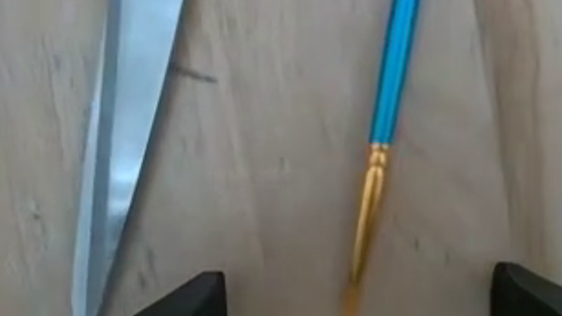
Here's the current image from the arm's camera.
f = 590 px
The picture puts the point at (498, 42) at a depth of 0.085m.
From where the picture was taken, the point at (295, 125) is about 0.089m away.
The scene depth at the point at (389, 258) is 0.090m.
